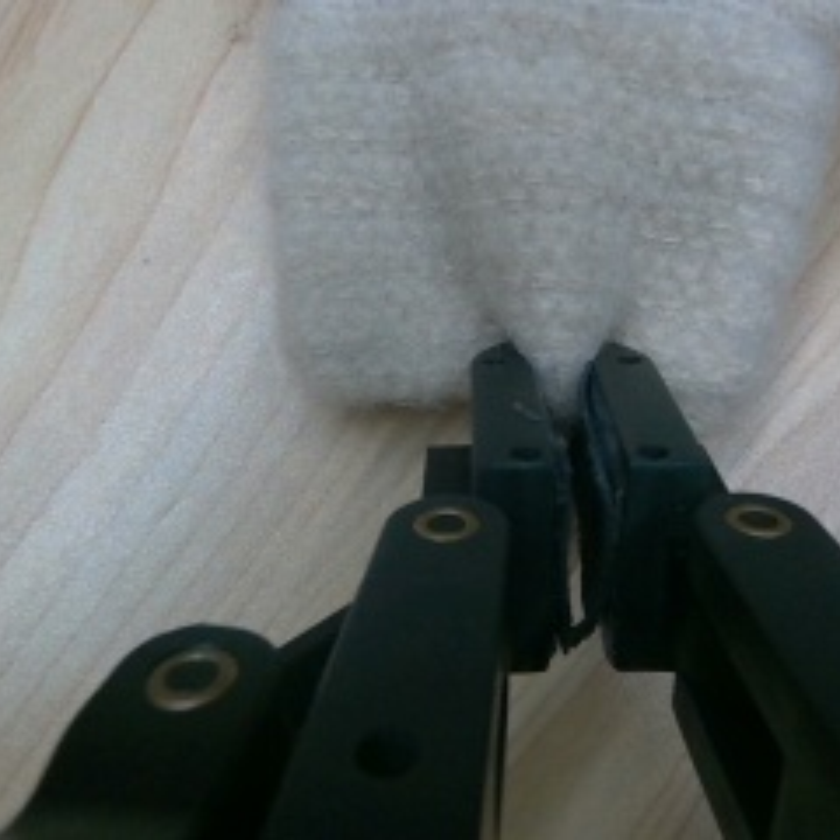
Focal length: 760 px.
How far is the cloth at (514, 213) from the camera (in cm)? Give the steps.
Physical size: about 7.5 cm
Edge pixels: (274, 213), (810, 213)
Apparent size = 810 - 274 = 536 px
Distance = focal length * physical size / apparent size = 760 * 7.5 / 536 = 10.6 cm
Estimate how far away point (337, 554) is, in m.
0.108
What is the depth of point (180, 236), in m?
0.116
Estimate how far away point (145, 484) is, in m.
0.109
